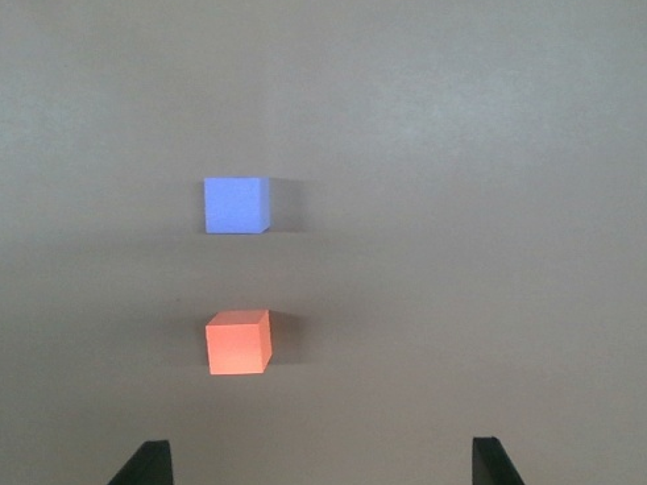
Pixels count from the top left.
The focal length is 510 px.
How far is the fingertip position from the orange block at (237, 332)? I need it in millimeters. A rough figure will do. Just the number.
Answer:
445
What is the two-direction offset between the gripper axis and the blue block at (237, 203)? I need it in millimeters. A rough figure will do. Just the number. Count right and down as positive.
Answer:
-115, -77
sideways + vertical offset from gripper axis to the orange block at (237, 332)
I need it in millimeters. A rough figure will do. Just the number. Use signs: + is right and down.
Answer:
-122, 71
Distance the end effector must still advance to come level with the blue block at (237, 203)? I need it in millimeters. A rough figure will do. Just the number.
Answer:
406
